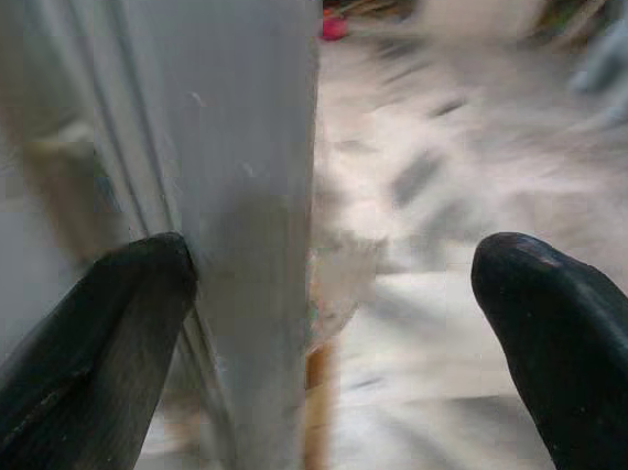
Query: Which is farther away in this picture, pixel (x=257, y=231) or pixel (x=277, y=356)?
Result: Pixel (x=277, y=356).
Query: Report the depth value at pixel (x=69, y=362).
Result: About 0.059m.
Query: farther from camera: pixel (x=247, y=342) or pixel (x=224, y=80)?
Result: Pixel (x=247, y=342).
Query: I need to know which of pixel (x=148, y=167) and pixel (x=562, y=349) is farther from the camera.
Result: Pixel (x=148, y=167).
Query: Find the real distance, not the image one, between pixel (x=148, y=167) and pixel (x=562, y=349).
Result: About 0.086m.
